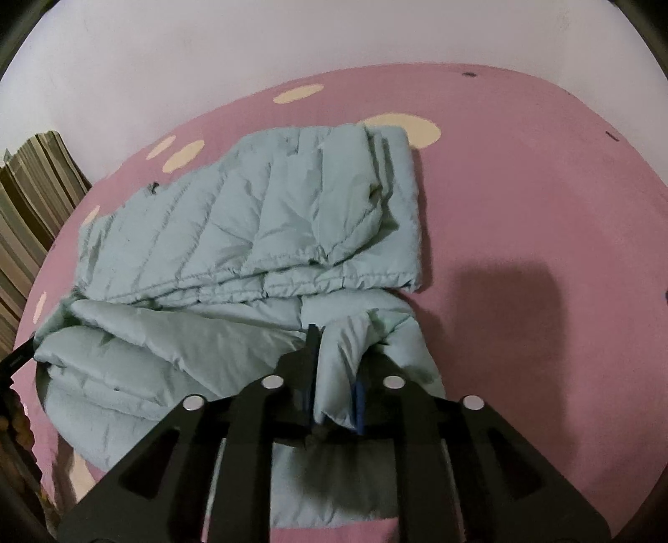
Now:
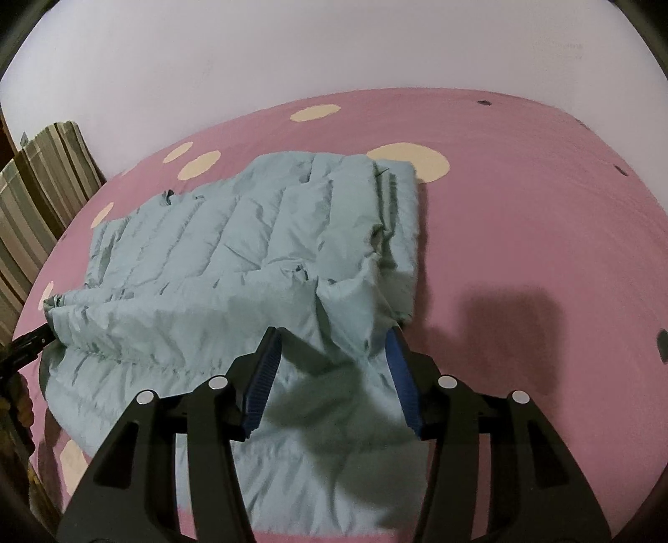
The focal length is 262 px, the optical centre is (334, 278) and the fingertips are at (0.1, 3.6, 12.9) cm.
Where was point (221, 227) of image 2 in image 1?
[208, 206]
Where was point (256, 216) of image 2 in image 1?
[245, 191]
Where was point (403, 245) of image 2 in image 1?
[403, 205]
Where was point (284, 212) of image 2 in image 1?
[275, 183]
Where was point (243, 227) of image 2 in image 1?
[231, 204]
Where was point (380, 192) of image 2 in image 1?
[373, 154]
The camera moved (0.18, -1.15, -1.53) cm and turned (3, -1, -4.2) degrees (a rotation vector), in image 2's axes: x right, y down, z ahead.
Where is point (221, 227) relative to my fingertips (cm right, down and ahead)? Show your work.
Match in image 1: (208, 206)
Lens distortion: too large to triangulate
Estimated depth: about 23.2 cm
Right of the camera: about -10.9 cm
Down from the camera: about -4.9 cm
From the fingertips = (right, down, depth) - fingertips = (-10.9, -4.9, 23.2) - (0.1, 3.6, 12.9) = (-11.0, -8.5, 10.3) cm
Between the fingers? no
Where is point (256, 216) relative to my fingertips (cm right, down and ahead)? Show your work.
Match in image 1: (245, 191)
Lens distortion: too large to triangulate
Estimated depth: about 23.0 cm
Right of the camera: about -7.2 cm
Down from the camera: about -5.7 cm
From the fingertips = (right, down, depth) - fingertips = (-7.2, -5.7, 23.0) - (0.1, 3.6, 12.9) = (-7.3, -9.3, 10.1) cm
Between the fingers? no
